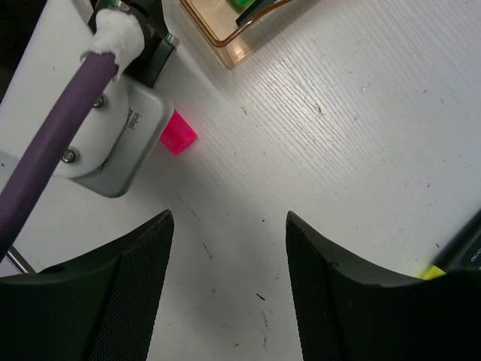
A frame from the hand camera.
the yellow-ended highlighter near 461,255 lateral side vs the fingertips: right
forward gripper travel left to the yellow-ended highlighter near 461,255: 2.2 centimetres
